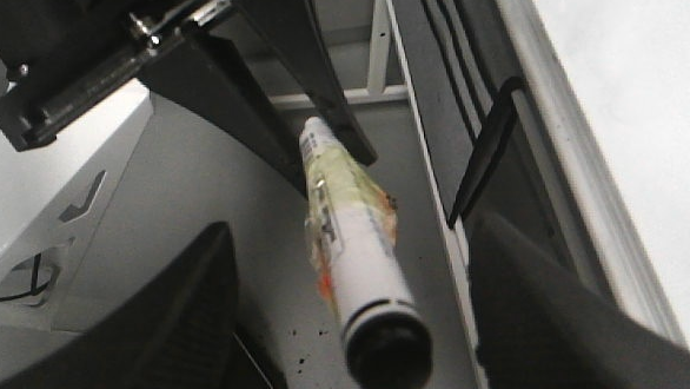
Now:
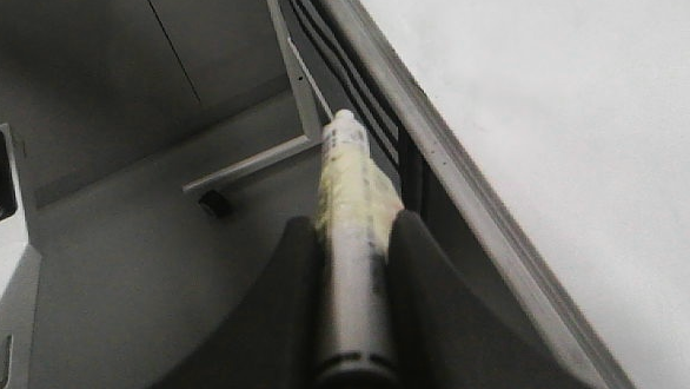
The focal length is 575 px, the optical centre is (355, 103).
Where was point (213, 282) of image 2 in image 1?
[241, 197]
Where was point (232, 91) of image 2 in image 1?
hidden
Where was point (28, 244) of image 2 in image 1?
[147, 99]
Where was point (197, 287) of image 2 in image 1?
[225, 196]
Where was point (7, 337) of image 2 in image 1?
[101, 172]
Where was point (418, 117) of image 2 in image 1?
[551, 92]
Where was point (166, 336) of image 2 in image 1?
[186, 231]
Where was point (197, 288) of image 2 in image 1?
[225, 197]
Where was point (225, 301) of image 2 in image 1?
[247, 217]
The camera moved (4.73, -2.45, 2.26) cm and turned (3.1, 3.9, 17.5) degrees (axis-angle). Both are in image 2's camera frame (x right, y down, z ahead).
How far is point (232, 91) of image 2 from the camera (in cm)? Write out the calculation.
Match in image 1: hidden, so can't triangulate
Depth by eye ≈ 132.4 cm
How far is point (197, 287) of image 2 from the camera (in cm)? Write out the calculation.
Match in image 1: (225, 196)
Lens distortion: small
With the camera's turn undone = (225, 196) rotated by (-3.1, -3.9, -17.5) degrees = (222, 272)
Disparity in x = 222 - 197 = 25 px
Pixels from centre = 222 - 355 = -133 px
Depth = (focal length · move right - pixels from centre · move ahead) / disparity = (575 · 4.73 - (-133) · 2.26) / 25 = (2719.75 - (-300.58)) / 25 = 3020.33 / 25 = 120.8 cm
